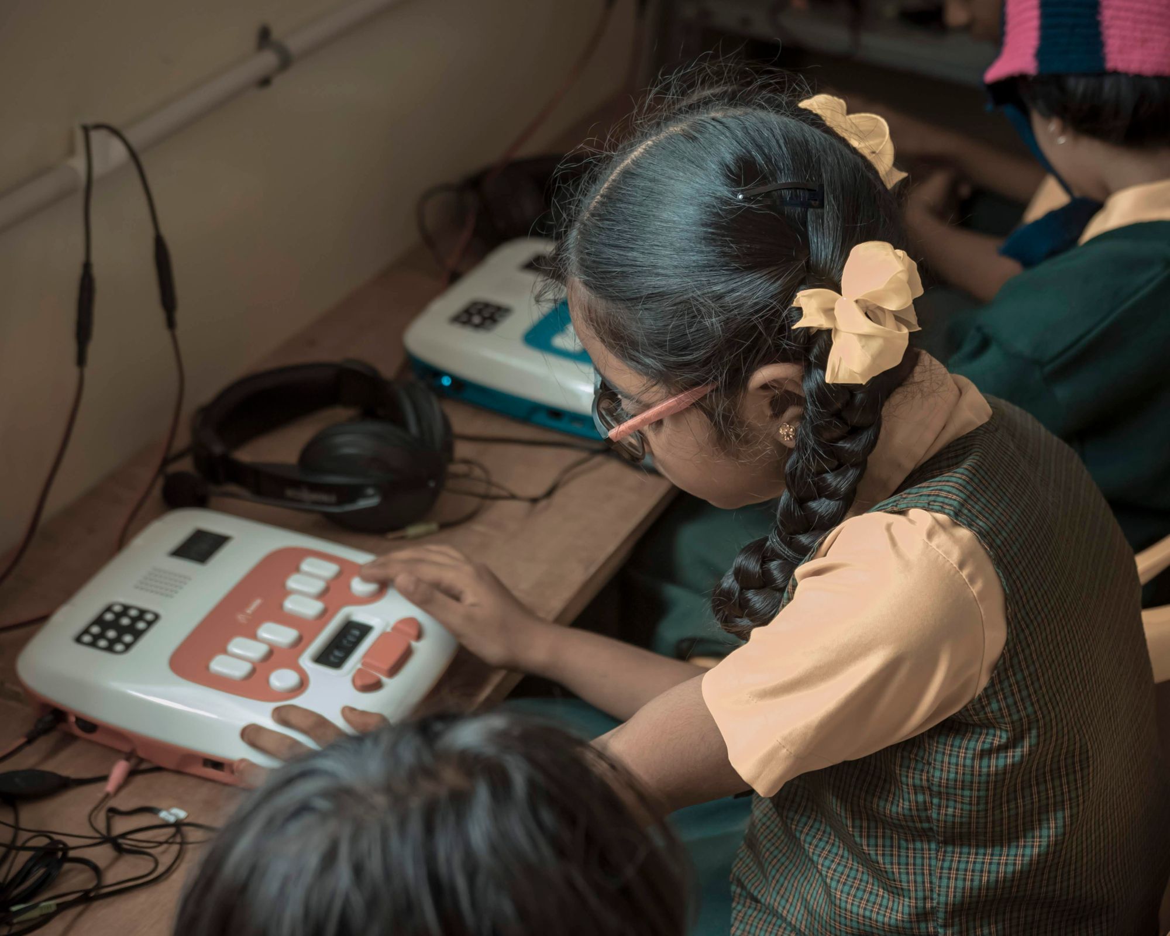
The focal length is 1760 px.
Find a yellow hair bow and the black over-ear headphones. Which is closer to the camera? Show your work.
Yellow hair bow: pixel (866, 312), depth ~ 96.9 cm
Black over-ear headphones: pixel (336, 456), depth ~ 128.9 cm
Compare the depths: 96.9 < 128.9
Closer to the camera: yellow hair bow
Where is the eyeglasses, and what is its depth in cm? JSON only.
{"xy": [633, 426], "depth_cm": 106.9}
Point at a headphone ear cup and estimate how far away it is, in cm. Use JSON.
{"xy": [379, 470], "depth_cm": 128.2}
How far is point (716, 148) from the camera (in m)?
1.020
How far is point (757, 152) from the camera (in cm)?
101.5
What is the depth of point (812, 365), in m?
0.988
